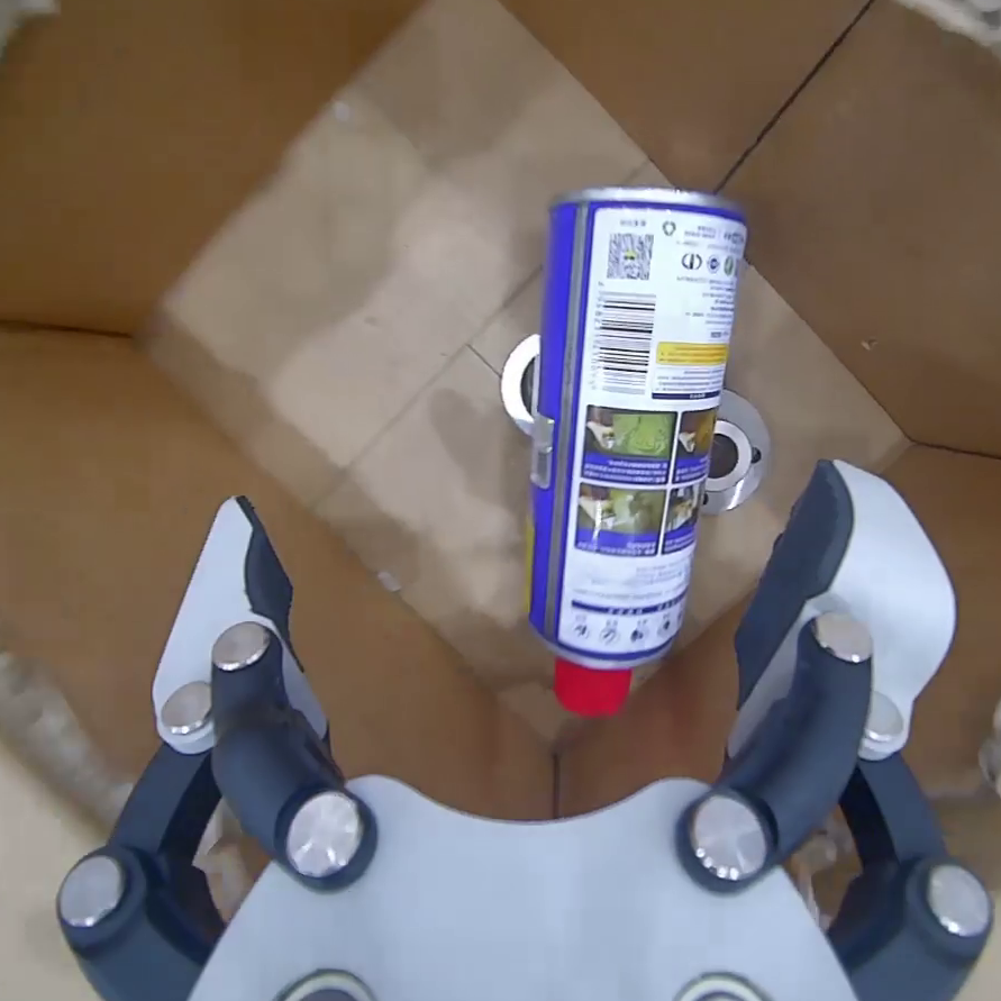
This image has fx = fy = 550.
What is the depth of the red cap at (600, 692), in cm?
21.3
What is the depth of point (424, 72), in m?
0.231
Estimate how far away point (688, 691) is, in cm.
23.7
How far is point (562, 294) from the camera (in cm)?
17.5
